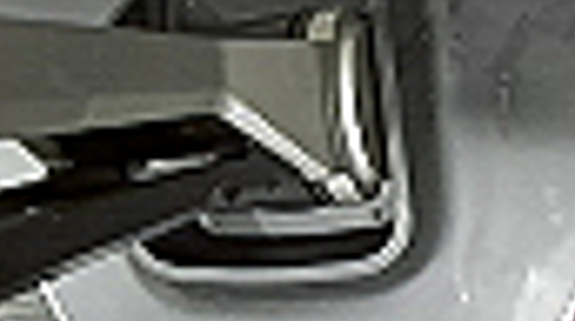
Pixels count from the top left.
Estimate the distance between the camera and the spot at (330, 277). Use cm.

About 40.0 cm.

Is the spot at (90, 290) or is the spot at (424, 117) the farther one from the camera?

The spot at (90, 290).

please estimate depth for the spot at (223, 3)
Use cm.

About 49.2 cm.

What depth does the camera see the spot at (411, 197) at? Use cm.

About 39.1 cm.

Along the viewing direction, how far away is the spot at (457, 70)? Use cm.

About 38.9 cm.

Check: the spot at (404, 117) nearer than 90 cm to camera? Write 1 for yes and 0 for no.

1

